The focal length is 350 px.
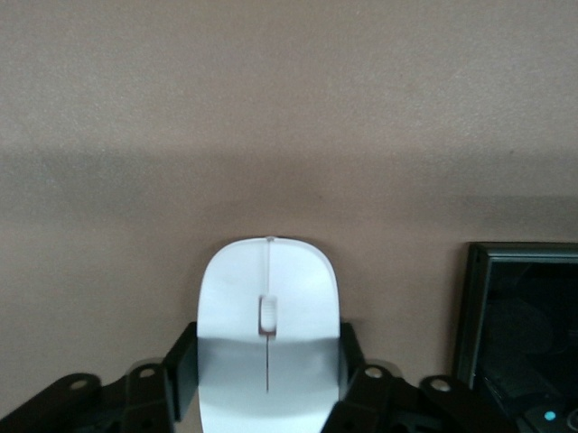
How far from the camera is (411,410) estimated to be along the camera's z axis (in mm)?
104

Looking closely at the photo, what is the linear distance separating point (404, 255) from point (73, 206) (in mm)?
140

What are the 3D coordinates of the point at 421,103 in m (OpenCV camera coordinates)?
(0.050, -0.046, 0.136)

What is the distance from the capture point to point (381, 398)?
0.101m

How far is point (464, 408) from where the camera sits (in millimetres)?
97

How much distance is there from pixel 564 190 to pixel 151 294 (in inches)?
7.05

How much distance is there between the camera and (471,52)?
0.432 ft

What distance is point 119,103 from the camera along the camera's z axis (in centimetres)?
13.6

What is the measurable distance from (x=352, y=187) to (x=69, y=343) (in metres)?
0.144

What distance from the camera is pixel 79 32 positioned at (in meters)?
0.131

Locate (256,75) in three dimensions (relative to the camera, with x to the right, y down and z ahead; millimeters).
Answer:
(-13, -56, 134)

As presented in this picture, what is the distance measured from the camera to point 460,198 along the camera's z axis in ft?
0.469

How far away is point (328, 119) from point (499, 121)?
68 mm

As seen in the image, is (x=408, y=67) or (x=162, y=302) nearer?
(x=408, y=67)

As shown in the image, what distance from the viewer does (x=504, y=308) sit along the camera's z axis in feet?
0.461
